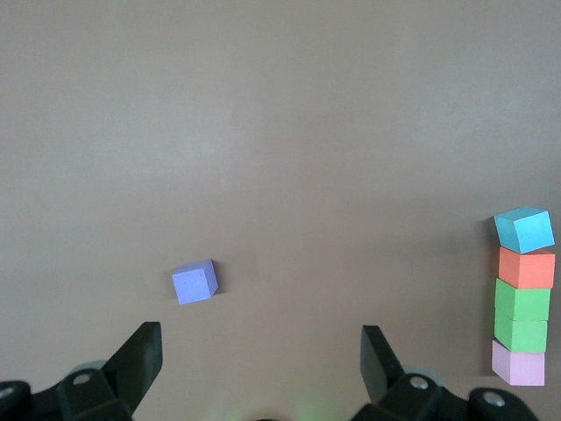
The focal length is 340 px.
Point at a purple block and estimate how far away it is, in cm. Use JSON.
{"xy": [194, 282], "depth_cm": 63.2}
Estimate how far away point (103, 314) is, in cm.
70.3
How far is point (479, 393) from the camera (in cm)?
9.9
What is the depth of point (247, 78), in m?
0.621
